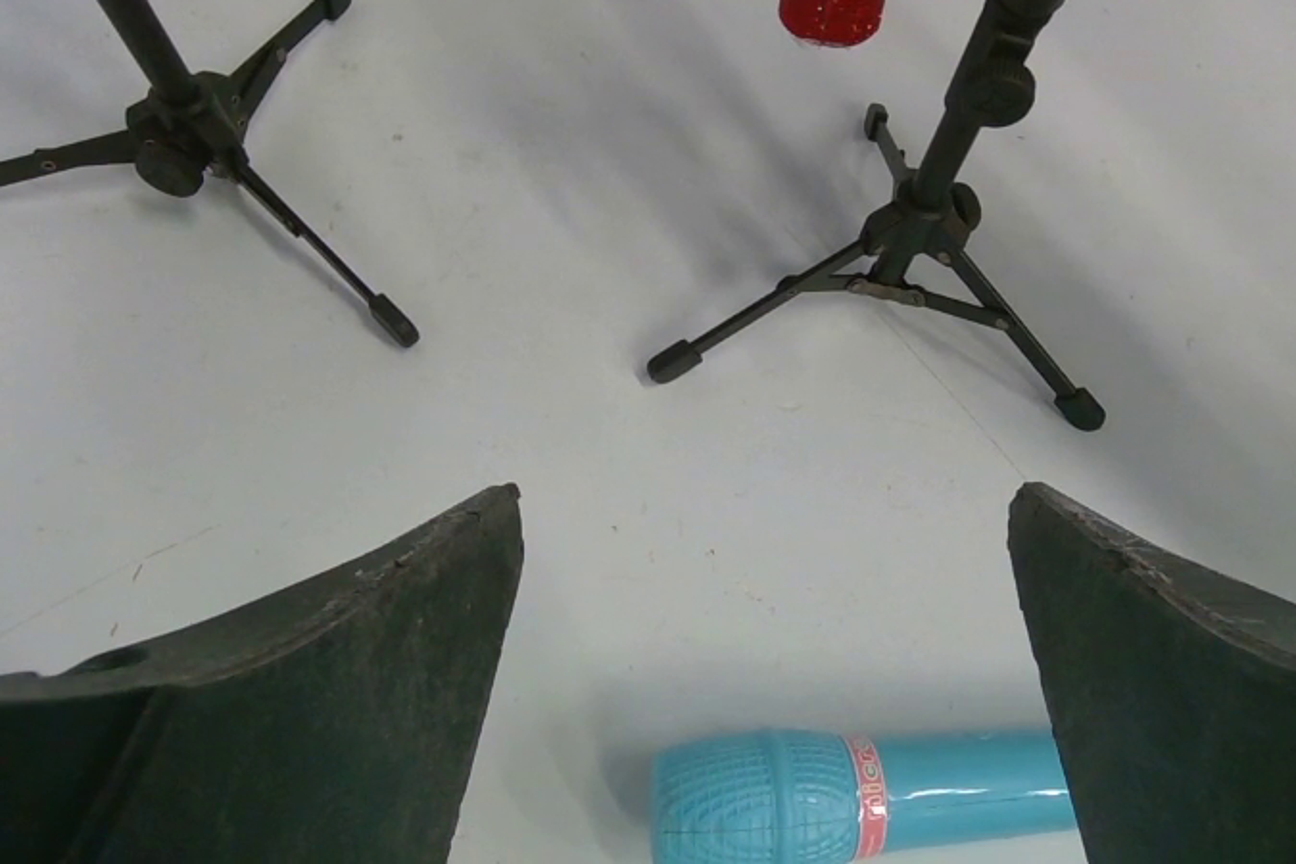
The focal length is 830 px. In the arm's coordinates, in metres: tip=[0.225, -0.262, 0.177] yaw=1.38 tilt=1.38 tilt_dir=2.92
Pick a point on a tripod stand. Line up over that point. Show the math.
Tripod stand: at (177, 143)
Spot straight below the gripper: (691, 684)
Error right in the picture ≈ -0.216 m
Error up in the picture ≈ 0.191 m
Picture right, in the arm's axes = (cos(yaw), sin(yaw)) = (cos(1.38), sin(1.38)) = (0.190, 0.982)
Picture up, in the arm's axes = (-sin(yaw), cos(yaw)) = (-0.982, 0.190)
Move = error right × picture right + error up × picture up = -0.216 × (0.190, 0.982) + 0.191 × (-0.982, 0.190) = (-0.229, -0.176) m
Target = tip + move = (0.225, -0.262) + (-0.229, -0.176) = (-0.004, -0.438) m
Distance to move = √((-0.229)² + (-0.176)²) = 0.289 m
Lined up before the move (within 0.02 m)? 0.289 ≥ 0.02, so no
